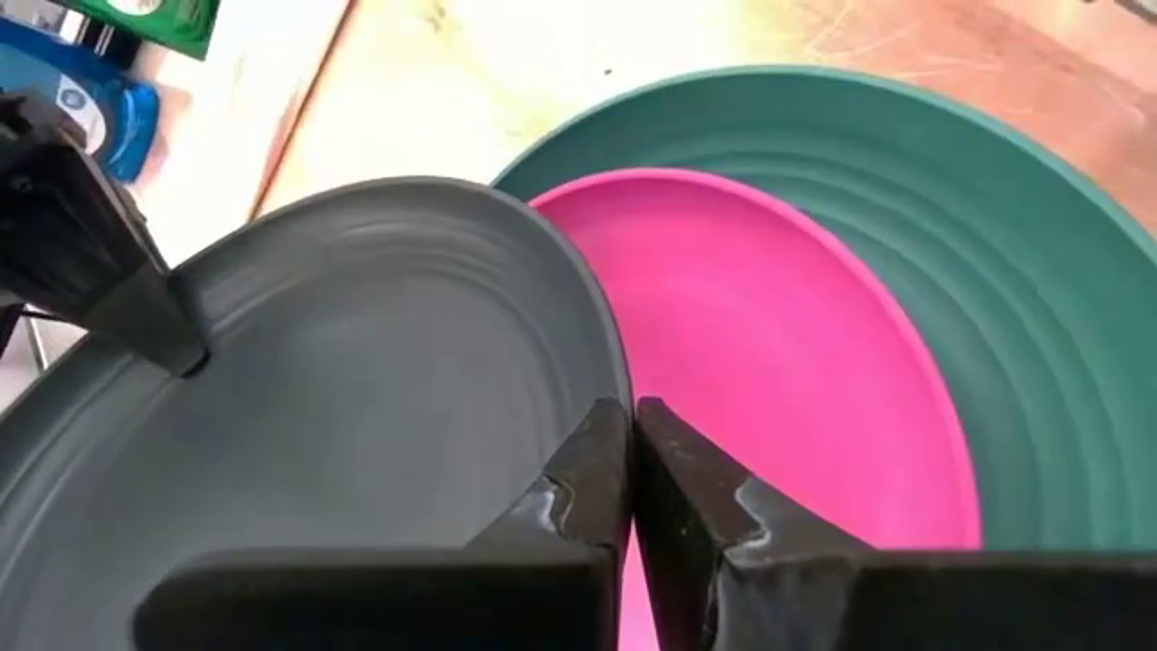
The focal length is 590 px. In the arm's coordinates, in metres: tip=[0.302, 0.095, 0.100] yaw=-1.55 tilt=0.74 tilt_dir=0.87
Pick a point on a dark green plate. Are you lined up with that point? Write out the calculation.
Dark green plate: at (1015, 261)
Spot straight below the gripper: (762, 416)
Offset right in the picture ≈ 0.064 m
Offset up in the picture ≈ 0.041 m
Picture right, in the arm's axes = (cos(yaw), sin(yaw)) = (cos(-1.55), sin(-1.55)) = (0.021, -1.000)
Picture up, in the arm's axes = (-sin(yaw), cos(yaw)) = (1.000, 0.021)
Move = offset right × picture right + offset up × picture up = 0.064 × (0.021, -1.000) + 0.041 × (1.000, 0.021) = (0.042, -0.063) m
Goal = tip + move = (0.302, 0.095) + (0.042, -0.063) = (0.344, 0.032) m
Distance to move = √(0.042² + (-0.063)²) = 0.076 m
Lined up (within 0.02 m)? 0.076 ≥ 0.02, so no
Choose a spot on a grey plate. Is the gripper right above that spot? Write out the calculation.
Grey plate: at (416, 362)
Spot straight below the gripper: (762, 416)
Offset right in the picture ≈ -0.074 m
Offset up in the picture ≈ 0.015 m
Picture right, in the arm's axes = (cos(yaw), sin(yaw)) = (cos(-1.55), sin(-1.55)) = (0.021, -1.000)
Picture up, in the arm's axes = (-sin(yaw), cos(yaw)) = (1.000, 0.021)
Move = offset right × picture right + offset up × picture up = -0.074 × (0.021, -1.000) + 0.015 × (1.000, 0.021) = (0.013, 0.074) m
Goal = tip + move = (0.302, 0.095) + (0.013, 0.074) = (0.315, 0.169) m
Distance to move = √(0.013² + 0.074²) = 0.075 m
Lined up (within 0.02 m)? 0.075 ≥ 0.02, so no
